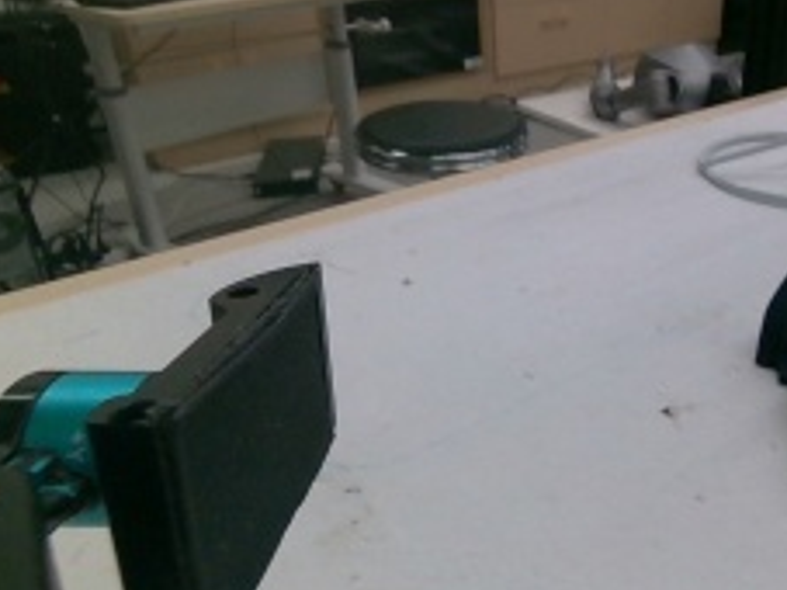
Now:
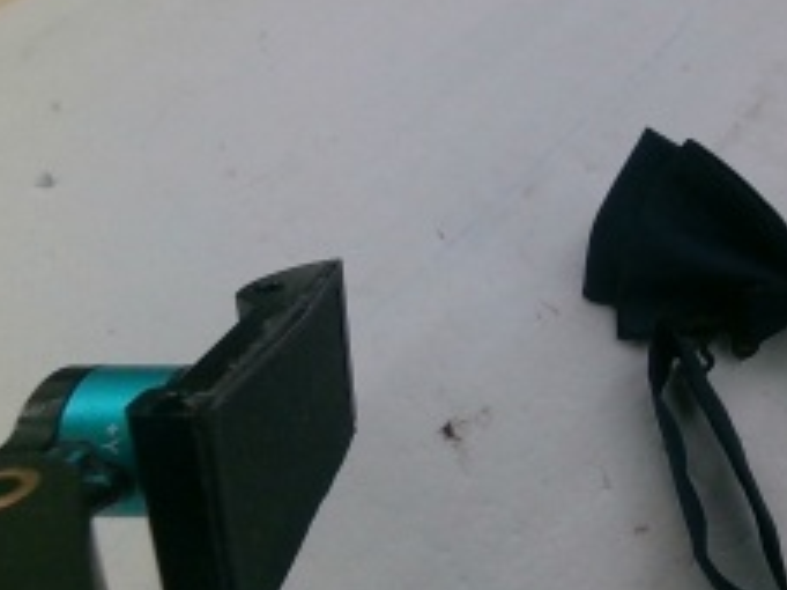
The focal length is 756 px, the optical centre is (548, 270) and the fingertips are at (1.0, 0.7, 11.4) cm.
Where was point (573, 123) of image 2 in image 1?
[745, 289]
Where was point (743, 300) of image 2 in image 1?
out of view
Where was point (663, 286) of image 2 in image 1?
out of view
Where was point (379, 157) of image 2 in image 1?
[617, 292]
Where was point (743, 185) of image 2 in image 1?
out of view
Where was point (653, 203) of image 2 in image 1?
out of view
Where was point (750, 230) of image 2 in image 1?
out of view
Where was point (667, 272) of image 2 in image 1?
out of view
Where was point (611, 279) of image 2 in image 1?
[776, 343]
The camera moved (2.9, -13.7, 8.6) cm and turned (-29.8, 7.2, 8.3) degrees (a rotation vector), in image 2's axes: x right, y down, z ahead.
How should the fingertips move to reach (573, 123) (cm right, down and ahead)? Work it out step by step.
Same point in image 1: (745, 289)
Lens distortion: small
Without the rotation = (745, 289) rotated by (29.8, -7.2, -8.3) degrees = (635, -159)
Shift in y = -159 - 123 = -282 px
Pixels from centre = -159 - 270 = -429 px
Depth = (focal length * move down - pixels from centre * move ahead) / shift = (756 * (-13.7) - (-429) * 8.6) / (-282) = (-10357.2 - (-3689.4)) / (-282) = -6667.8 / (-282) = 23.6 cm
Right of the camera = (x - centre x) * depth / focal length = (573 - 548) * 23.6 / 756 = 0.8 cm
Down from the camera = (y - centre y) * depth / focal length = (123 - 270) * 23.6 / 756 = -4.6 cm
Offset = (right, down, depth) - fingertips = (0.8, -4.6, 23.6) - (1.0, 0.7, 11.4) = (-0.2, -5.3, 12.2) cm
Would closing now pinch that exact spot? no
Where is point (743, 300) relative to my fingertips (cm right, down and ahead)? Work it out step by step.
Same point in image 1: out of view, so can't triangulate
Depth ≈ 17.8 cm
Right of the camera = (x - centre x) * depth / focal length = (743 - 548) * 17.8 / 756 = 4.6 cm
Down from the camera = (y - centre y) * depth / focal length = (300 - 270) * 17.8 / 756 = 0.7 cm
Offset = (right, down, depth) - fingertips = (4.6, 0.7, 17.8) - (1.0, 0.7, 11.4) = (3.6, 0.0, 6.4) cm
Would closing now pinch that exact spot? no
